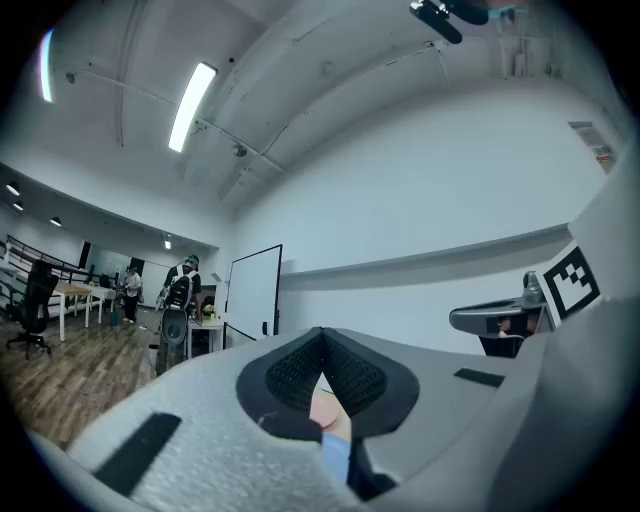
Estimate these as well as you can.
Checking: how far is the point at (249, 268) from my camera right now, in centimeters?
About 162 centimeters.
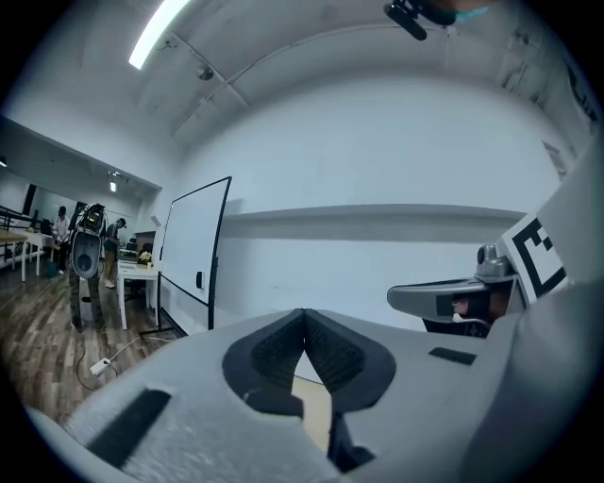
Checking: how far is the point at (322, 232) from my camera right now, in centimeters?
About 89 centimeters.
